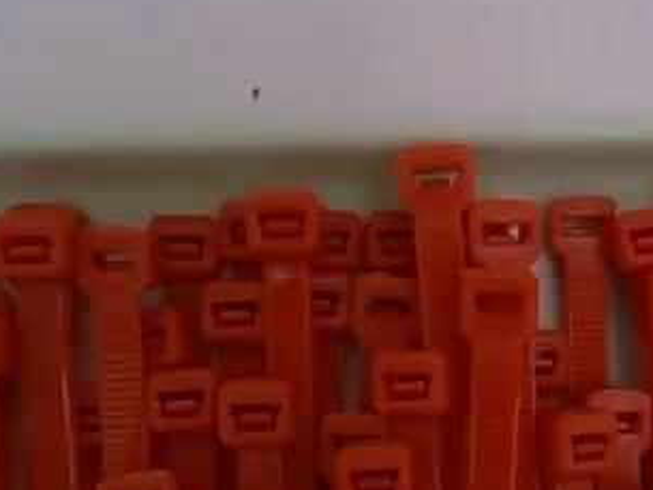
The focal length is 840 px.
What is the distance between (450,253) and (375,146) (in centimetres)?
1.8

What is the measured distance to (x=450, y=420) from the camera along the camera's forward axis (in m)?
0.100

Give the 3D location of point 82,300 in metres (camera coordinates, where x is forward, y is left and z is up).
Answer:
(0.111, 0.030, -0.007)

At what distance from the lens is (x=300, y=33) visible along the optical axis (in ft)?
0.423

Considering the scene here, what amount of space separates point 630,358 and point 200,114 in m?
0.070

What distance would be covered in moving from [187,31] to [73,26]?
0.051ft

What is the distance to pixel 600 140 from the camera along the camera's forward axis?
11.5 centimetres

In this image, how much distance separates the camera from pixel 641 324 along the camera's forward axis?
4.25 inches

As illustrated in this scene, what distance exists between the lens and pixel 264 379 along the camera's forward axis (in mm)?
105

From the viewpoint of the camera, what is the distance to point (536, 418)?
101 mm

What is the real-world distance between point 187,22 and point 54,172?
3.1 centimetres

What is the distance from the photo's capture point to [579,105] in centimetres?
12.6

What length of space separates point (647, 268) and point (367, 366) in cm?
3.9

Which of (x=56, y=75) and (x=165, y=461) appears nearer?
(x=165, y=461)

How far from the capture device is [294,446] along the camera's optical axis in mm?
102

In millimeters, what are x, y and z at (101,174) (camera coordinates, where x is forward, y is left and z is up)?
(115, 29, 9)

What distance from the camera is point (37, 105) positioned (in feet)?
0.411

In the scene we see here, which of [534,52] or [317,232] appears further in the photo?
[534,52]

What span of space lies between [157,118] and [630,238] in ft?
0.223

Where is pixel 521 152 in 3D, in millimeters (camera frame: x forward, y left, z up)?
(116, -27, 13)
